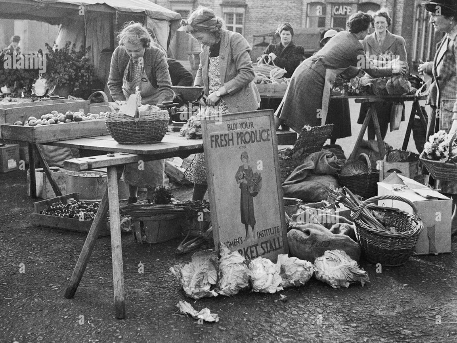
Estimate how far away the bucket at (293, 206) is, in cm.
561.3
